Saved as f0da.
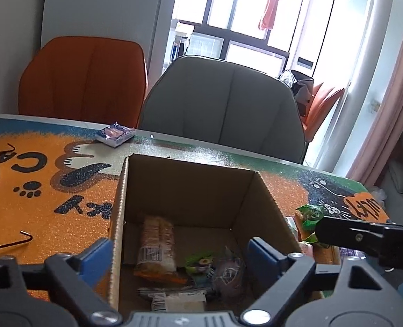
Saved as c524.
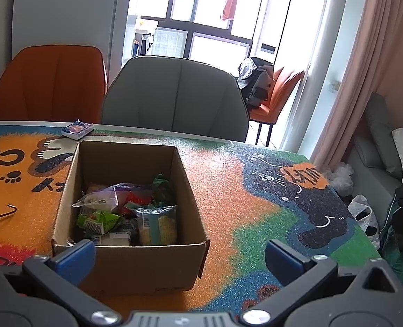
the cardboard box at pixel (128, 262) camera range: 23 centimeters.
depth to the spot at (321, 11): 169 centimeters.
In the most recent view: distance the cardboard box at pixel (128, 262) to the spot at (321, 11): 223 centimeters.
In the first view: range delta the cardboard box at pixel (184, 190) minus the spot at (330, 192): -24 centimeters.
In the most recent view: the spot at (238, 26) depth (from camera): 302 centimeters.
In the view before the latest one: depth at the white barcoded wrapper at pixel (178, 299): 21 centimeters.
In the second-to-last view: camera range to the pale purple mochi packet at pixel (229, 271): 24 centimeters.
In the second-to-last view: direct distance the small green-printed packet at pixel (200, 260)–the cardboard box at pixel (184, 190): 8 centimeters.
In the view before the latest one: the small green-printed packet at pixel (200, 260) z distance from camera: 26 centimeters.
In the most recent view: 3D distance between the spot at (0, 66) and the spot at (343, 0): 224 centimeters.
